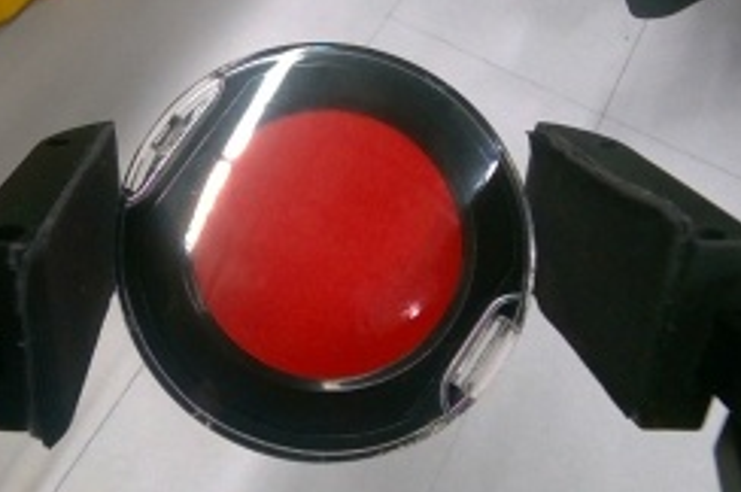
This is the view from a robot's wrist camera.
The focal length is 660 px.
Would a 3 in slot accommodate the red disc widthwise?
yes
